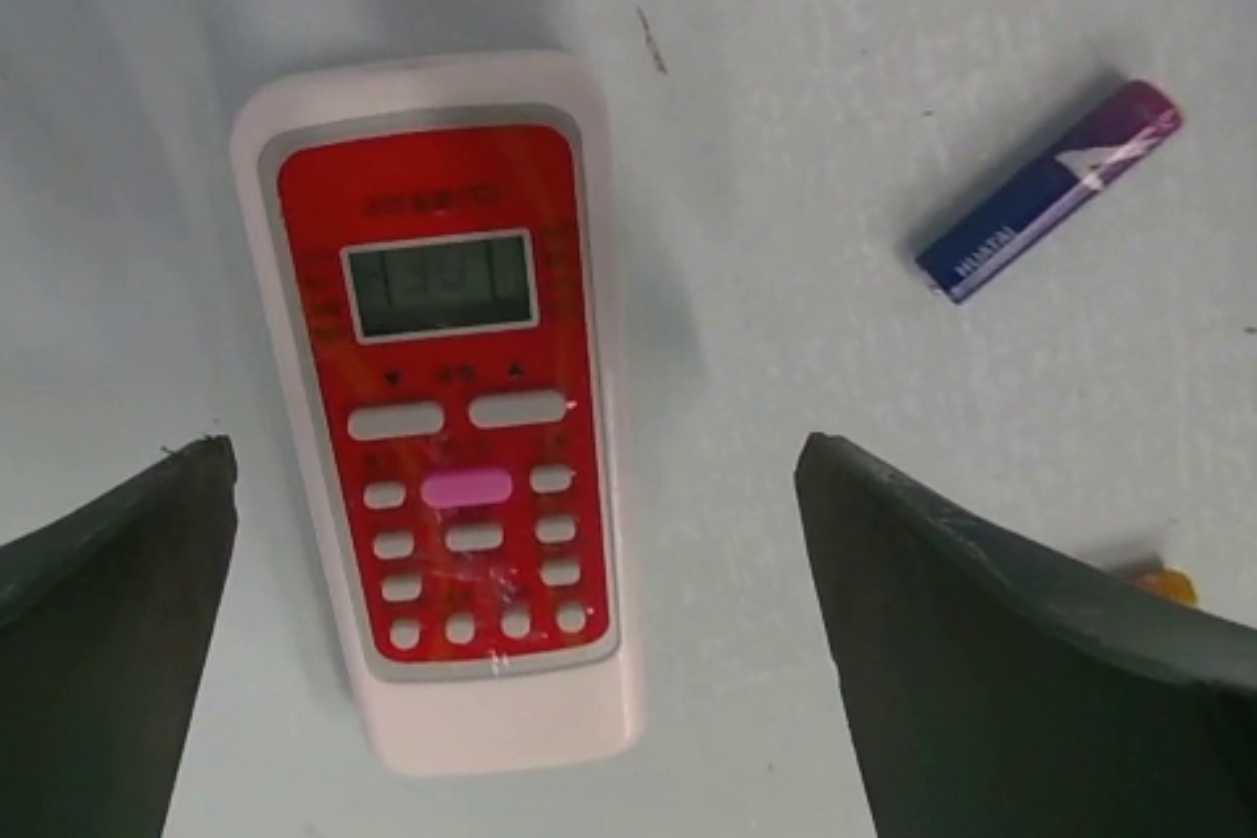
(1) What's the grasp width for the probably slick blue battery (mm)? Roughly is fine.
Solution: 11 millimetres.
